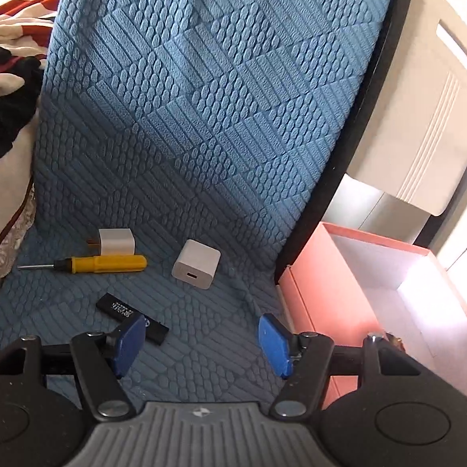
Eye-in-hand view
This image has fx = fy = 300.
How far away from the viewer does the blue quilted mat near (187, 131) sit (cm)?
33.1 cm

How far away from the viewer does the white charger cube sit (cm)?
38.0 cm

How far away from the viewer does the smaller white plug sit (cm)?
36.4 cm

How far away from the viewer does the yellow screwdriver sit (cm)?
34.8 cm

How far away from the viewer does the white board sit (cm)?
33.2 cm

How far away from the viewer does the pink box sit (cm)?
36.6 cm

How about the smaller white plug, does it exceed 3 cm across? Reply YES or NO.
YES

